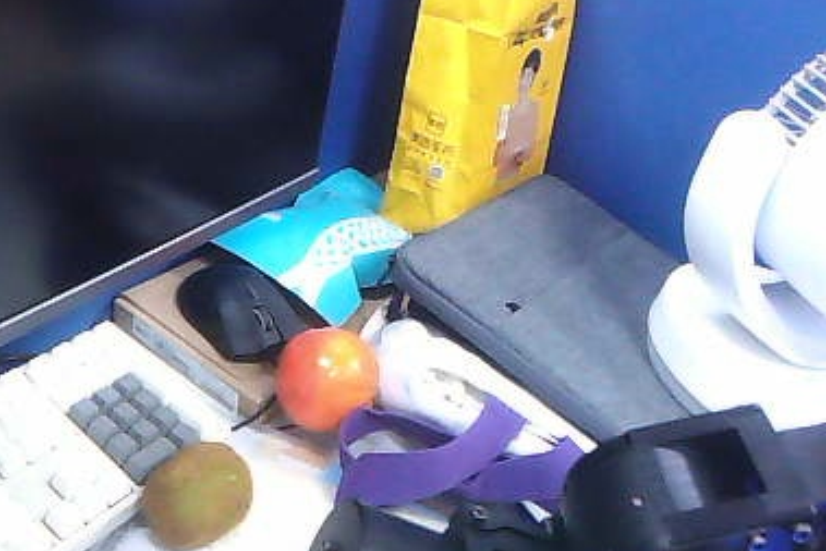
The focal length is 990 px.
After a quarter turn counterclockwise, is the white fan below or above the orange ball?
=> Above.
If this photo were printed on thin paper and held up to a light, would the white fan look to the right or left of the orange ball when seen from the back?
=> Left.
